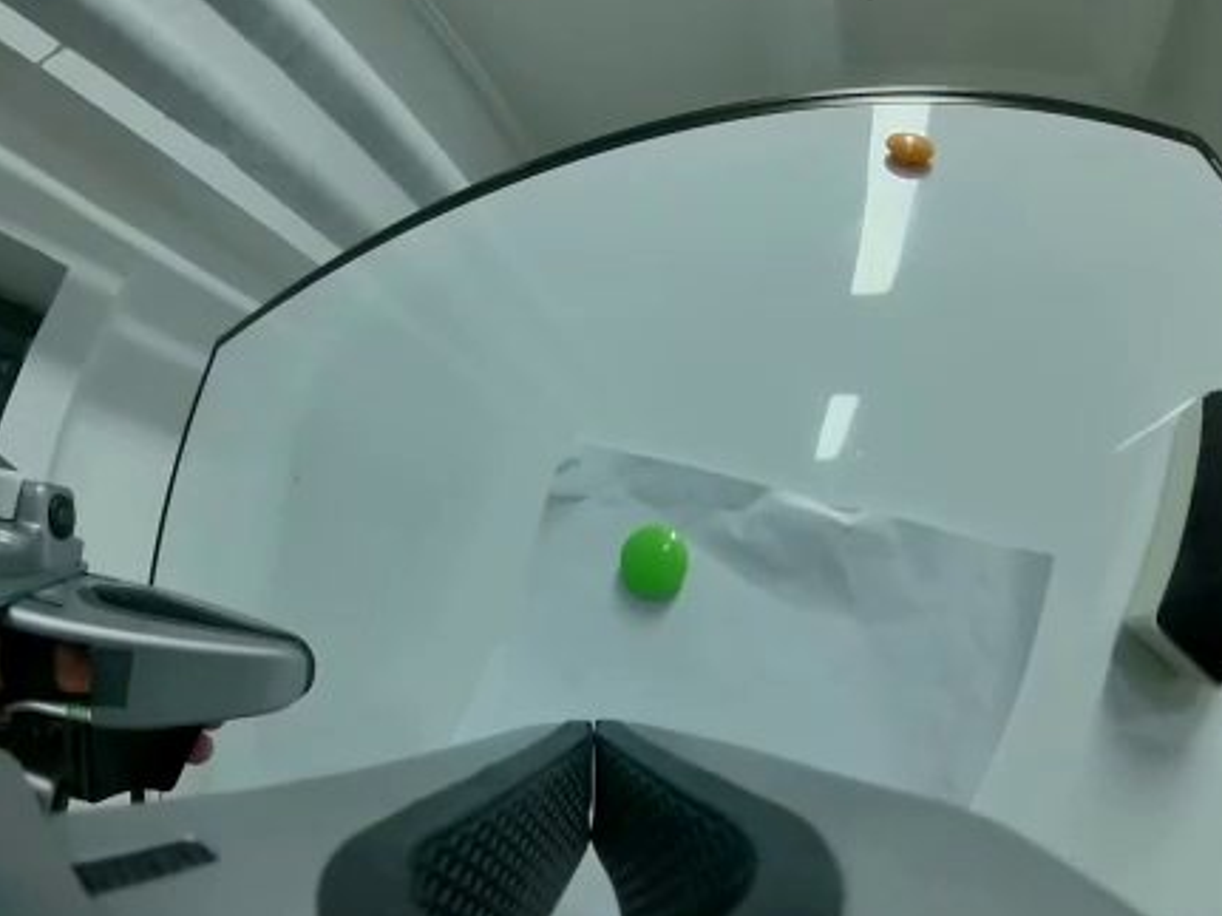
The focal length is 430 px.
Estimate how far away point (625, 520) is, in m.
0.20
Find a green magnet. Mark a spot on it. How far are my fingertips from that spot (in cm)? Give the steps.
Where the fingertips would meet: pixel (563, 705), depth ≈ 10.7 cm
Green magnet: pixel (653, 562), depth ≈ 17.7 cm
Forward = object depth − fingertip depth = 17.7 − 10.7 = 7.0 cm
Right of the fingertips ≈ 3.4 cm
Down from the fingertips ≈ -2.8 cm
Distance = √(forward² + right² + down²) = √(7.0² + 3.4² + (-2.8)²) = 8.3 cm
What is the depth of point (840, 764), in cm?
13.4
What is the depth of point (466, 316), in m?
0.28
